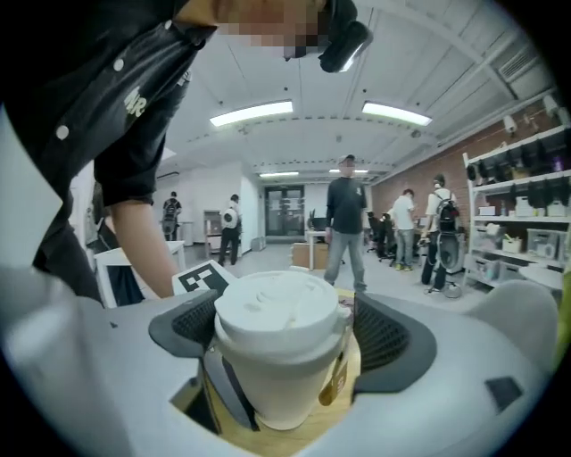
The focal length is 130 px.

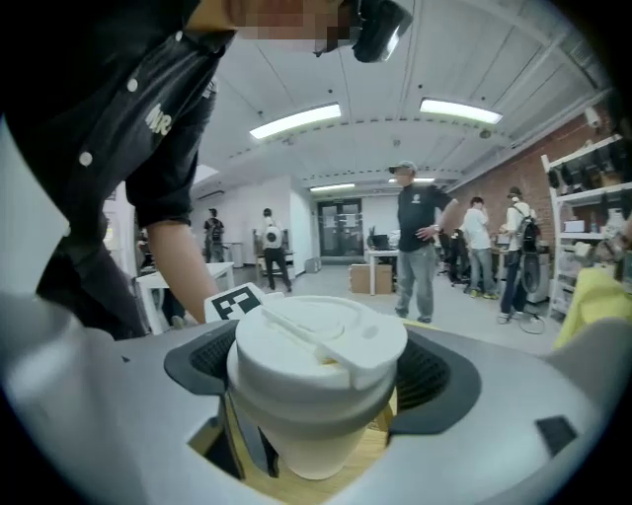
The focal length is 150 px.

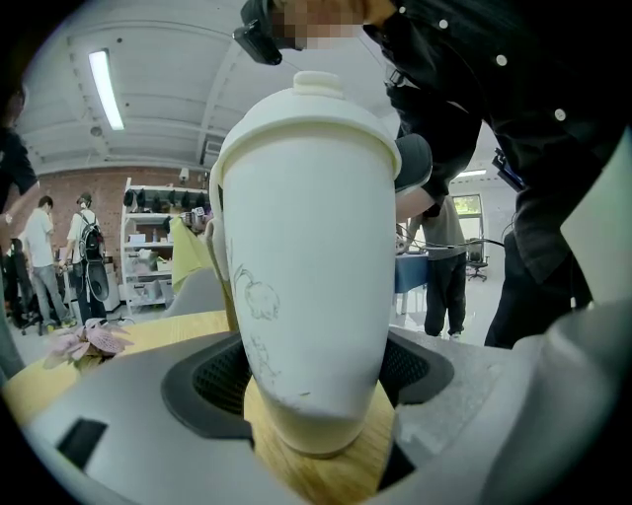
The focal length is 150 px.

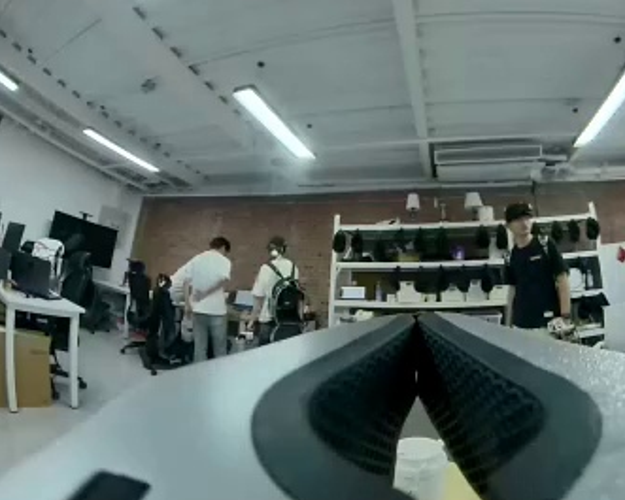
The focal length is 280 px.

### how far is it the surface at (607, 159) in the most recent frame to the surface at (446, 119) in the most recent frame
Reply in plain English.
It comes to 2.71 m.

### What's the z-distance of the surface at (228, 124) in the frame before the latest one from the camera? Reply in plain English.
Maybe 1.76 m.

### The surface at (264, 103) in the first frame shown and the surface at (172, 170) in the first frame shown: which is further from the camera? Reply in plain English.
The surface at (172, 170) in the first frame shown, by depth.

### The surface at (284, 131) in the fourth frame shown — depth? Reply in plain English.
Approximately 2.58 m.

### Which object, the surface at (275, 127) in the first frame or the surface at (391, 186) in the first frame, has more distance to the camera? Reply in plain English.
The surface at (391, 186) in the first frame is the farther one.

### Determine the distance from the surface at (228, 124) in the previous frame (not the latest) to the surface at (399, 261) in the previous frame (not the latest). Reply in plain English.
Just about 3.05 m.

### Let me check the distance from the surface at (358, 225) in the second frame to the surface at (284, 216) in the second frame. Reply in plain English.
approx 2.79 m

